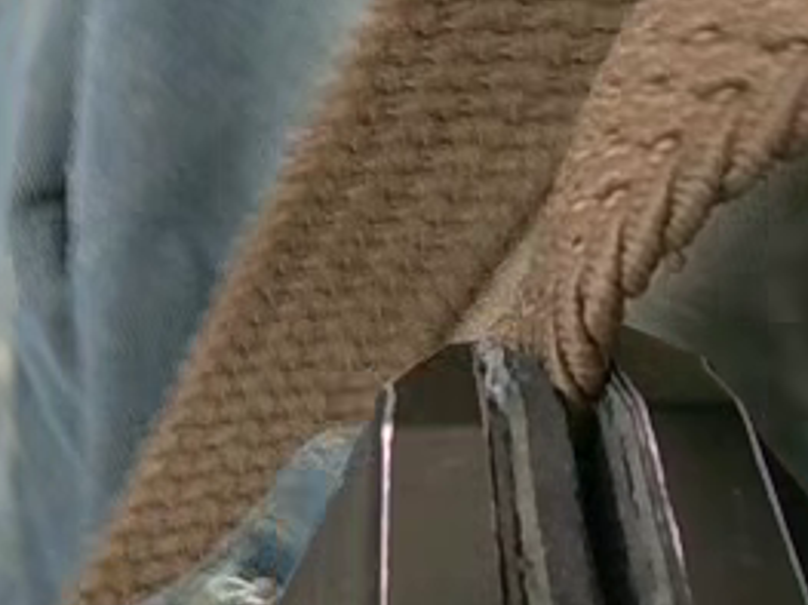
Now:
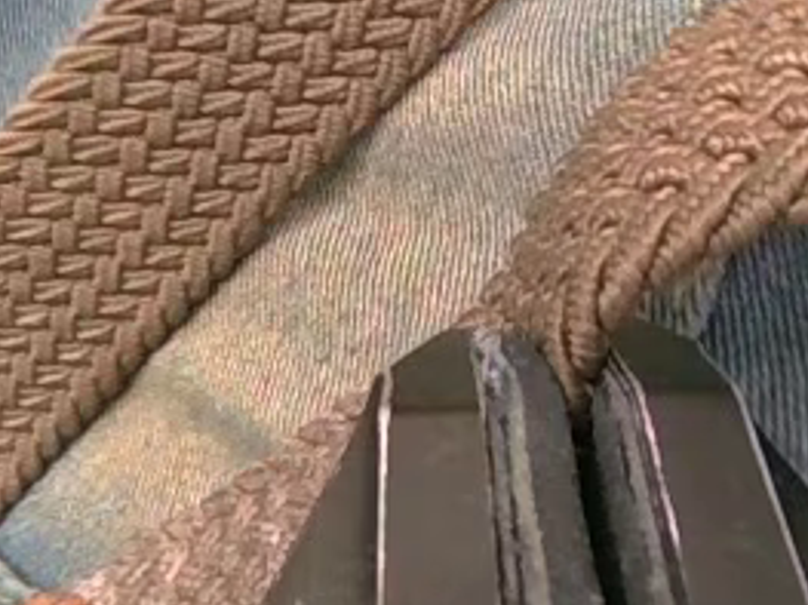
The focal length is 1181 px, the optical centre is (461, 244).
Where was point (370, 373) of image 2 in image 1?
hidden
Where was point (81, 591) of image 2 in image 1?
out of view
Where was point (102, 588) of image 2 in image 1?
out of view
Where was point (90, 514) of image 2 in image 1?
out of view
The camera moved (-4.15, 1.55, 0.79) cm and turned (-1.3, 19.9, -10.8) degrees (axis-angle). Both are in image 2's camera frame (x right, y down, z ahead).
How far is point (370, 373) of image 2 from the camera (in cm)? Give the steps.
In image 1: hidden, so can't triangulate
Depth ≈ 12.2 cm
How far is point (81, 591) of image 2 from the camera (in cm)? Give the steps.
In image 1: out of view, so can't triangulate
Depth ≈ 11.9 cm
